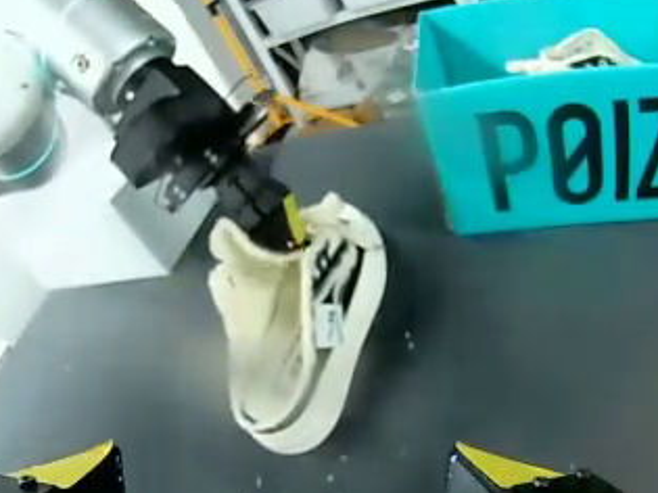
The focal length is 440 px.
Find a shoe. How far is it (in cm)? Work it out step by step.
Location: (297, 310)
Opposite edges: (227, 339), (377, 312)
Apparent size = sqrt((377 - 227)**2 + (339 - 312)**2) = 152 px
Real size ~ 12.6 cm
Distance = focal length * real size / apparent size = 440 * 12.6 / 152 = 36.5 cm
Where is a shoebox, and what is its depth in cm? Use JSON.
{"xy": [558, 153], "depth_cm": 30.5}
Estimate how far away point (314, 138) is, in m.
0.703
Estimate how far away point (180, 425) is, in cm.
41.3
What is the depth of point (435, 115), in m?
0.324
